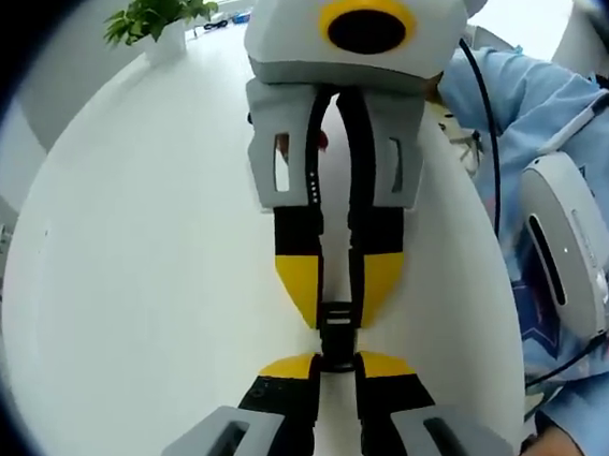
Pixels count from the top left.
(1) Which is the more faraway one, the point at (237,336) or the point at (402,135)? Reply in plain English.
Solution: That would be the point at (237,336).
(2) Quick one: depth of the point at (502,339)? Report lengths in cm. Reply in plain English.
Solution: Close to 12 cm.
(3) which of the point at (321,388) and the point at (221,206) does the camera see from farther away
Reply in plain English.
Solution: The point at (221,206), it's more distant.
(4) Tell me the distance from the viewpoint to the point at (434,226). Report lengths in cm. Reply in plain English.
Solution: The point at (434,226) sits about 17 cm away.
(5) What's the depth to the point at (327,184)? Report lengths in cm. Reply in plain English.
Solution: Somewhere near 19 cm.
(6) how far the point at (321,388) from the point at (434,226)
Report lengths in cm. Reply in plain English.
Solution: Best guess: 15 cm.
